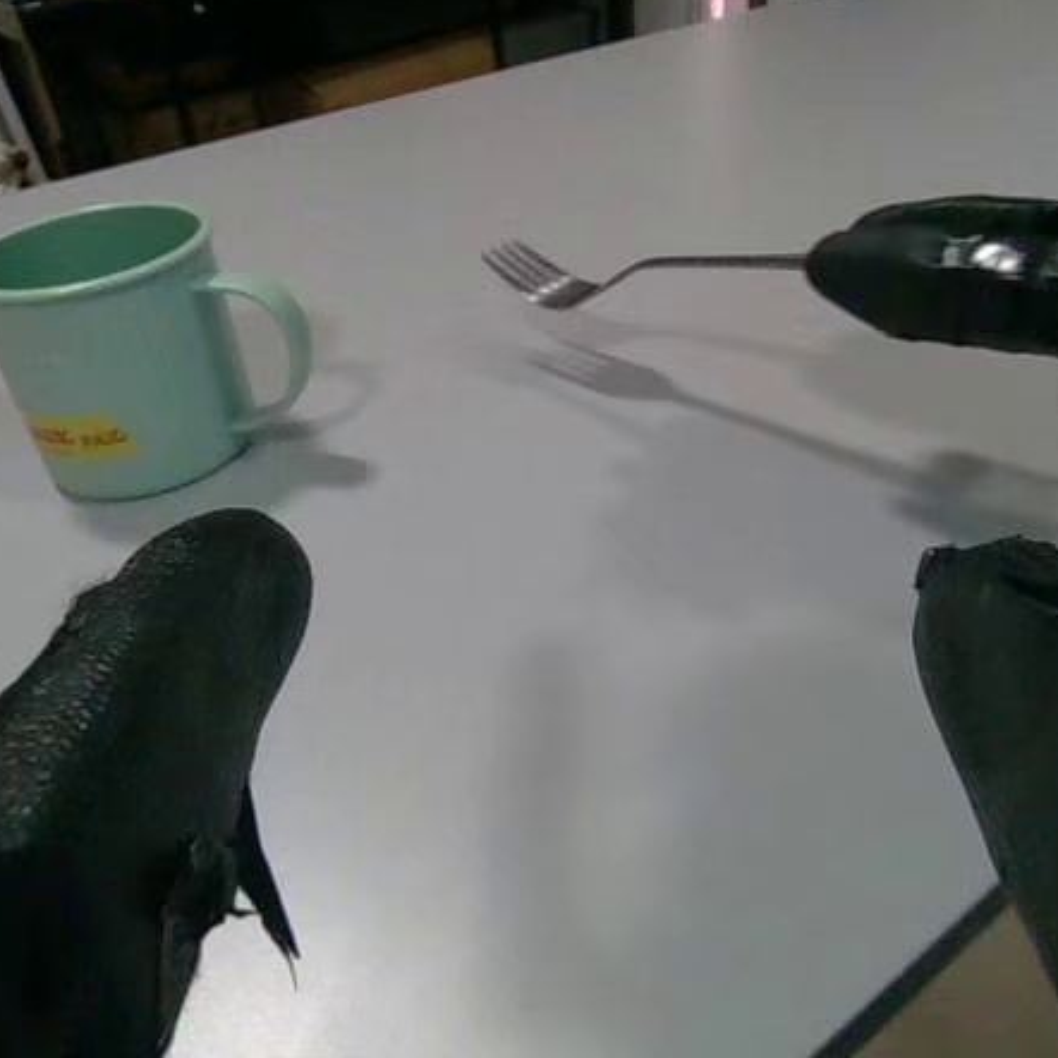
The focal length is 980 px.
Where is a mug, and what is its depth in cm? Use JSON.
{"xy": [101, 314], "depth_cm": 28.7}
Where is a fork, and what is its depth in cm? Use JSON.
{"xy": [549, 286], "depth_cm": 38.4}
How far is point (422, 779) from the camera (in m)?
0.227
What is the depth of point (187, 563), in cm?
8.1
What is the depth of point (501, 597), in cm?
27.6
